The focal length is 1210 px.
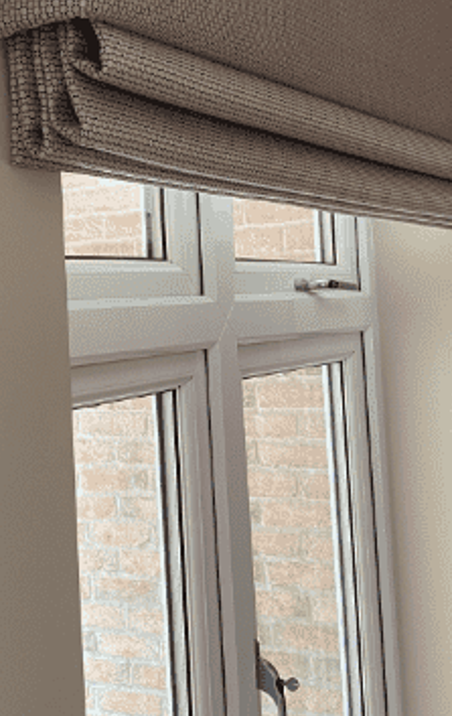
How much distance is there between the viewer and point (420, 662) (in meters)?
2.42

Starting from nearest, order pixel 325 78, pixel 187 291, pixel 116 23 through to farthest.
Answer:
pixel 116 23, pixel 325 78, pixel 187 291

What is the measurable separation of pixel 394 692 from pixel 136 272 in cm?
121

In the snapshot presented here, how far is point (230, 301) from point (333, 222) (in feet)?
2.00

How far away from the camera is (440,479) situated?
238 centimetres

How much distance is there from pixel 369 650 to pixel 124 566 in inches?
34.7

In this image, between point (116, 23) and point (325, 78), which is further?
point (325, 78)

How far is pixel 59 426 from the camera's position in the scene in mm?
1073

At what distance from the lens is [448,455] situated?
2374 millimetres

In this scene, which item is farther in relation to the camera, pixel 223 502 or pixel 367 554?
pixel 367 554

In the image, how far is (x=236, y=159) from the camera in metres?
1.23

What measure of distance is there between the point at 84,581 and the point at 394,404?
1.10 metres

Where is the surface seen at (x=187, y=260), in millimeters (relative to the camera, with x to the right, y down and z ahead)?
(-53, -133, 1640)

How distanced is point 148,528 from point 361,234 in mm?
943

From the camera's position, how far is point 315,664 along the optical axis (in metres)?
2.09

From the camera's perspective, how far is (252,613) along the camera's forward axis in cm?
178

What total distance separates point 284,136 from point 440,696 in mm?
1442

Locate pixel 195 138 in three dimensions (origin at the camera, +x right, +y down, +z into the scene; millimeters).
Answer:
(-29, -210, 1147)

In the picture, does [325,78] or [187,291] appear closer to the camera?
[325,78]

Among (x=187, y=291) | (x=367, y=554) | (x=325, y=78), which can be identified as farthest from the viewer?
(x=367, y=554)

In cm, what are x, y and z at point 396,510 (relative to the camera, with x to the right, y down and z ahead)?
(34, 30, 243)

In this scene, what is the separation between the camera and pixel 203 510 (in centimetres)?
168

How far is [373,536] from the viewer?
2334mm
